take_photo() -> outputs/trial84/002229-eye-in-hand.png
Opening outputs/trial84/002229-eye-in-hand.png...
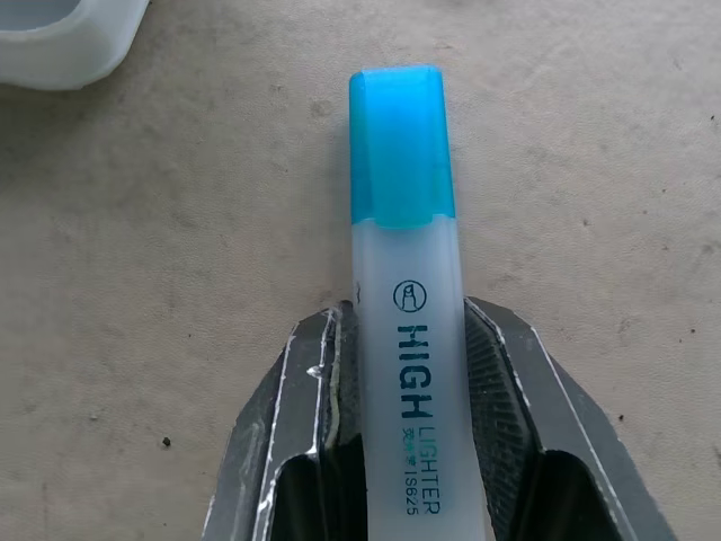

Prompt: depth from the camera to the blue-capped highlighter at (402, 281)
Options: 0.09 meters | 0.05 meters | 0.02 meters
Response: 0.09 meters

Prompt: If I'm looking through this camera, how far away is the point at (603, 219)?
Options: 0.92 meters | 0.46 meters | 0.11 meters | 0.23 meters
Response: 0.11 meters

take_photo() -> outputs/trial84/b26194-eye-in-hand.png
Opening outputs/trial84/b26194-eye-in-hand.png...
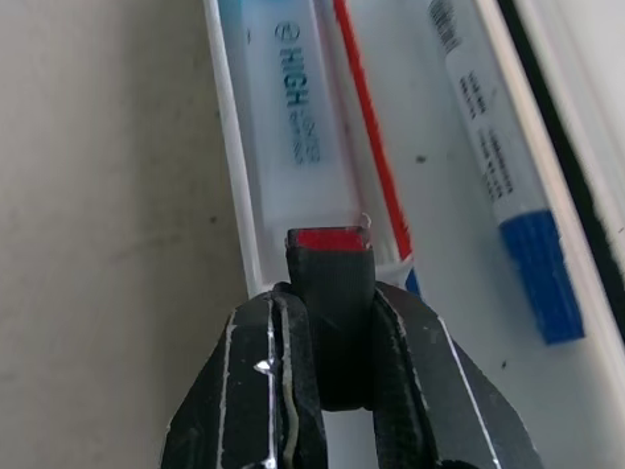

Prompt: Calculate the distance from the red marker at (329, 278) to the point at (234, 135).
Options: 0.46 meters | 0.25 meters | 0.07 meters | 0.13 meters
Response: 0.07 meters

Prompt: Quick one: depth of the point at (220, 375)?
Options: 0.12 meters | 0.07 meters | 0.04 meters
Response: 0.07 meters

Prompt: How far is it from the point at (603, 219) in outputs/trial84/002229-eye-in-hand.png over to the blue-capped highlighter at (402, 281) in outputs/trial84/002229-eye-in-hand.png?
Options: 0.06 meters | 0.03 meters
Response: 0.06 meters

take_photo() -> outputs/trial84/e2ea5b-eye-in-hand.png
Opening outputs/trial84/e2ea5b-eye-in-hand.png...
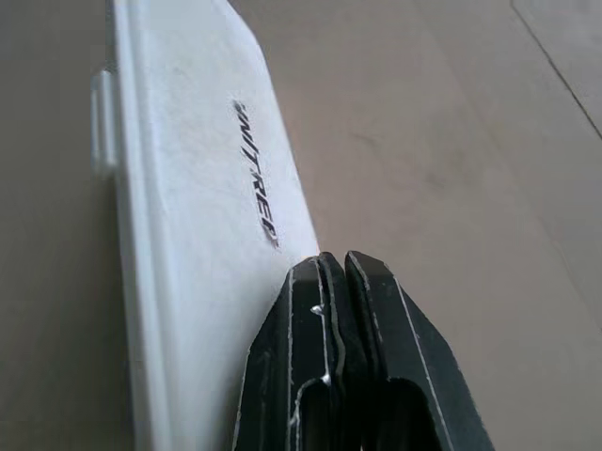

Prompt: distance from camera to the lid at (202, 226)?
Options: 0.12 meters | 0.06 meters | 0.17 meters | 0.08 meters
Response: 0.08 meters

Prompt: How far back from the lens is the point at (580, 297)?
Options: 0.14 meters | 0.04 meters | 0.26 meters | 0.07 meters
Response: 0.14 meters

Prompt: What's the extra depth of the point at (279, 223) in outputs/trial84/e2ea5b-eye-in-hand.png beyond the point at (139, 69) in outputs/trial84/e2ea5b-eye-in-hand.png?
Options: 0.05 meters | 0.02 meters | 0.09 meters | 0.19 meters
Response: 0.02 meters

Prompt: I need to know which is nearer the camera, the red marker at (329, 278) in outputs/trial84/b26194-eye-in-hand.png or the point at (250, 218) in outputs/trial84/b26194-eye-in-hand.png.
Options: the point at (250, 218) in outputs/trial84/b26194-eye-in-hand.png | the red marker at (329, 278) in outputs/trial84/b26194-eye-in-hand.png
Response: the red marker at (329, 278) in outputs/trial84/b26194-eye-in-hand.png

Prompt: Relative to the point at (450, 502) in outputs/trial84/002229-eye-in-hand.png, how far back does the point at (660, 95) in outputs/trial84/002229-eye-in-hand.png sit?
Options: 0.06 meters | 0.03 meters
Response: 0.03 meters

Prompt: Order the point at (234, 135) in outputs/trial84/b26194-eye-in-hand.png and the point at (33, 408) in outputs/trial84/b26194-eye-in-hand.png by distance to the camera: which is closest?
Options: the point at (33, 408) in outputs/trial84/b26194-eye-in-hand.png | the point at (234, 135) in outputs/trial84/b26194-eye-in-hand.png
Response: the point at (33, 408) in outputs/trial84/b26194-eye-in-hand.png

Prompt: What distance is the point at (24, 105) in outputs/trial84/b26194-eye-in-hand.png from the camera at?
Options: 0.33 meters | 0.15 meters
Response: 0.15 meters

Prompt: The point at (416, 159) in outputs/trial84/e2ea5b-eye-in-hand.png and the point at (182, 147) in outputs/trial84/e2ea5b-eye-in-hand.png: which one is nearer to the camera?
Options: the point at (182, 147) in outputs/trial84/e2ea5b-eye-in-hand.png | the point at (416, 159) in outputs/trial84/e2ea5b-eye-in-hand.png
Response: the point at (182, 147) in outputs/trial84/e2ea5b-eye-in-hand.png

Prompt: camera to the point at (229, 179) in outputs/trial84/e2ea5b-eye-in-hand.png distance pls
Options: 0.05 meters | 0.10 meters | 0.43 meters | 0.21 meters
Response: 0.10 meters

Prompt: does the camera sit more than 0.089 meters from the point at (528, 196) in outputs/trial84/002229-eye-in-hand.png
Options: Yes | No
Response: Yes

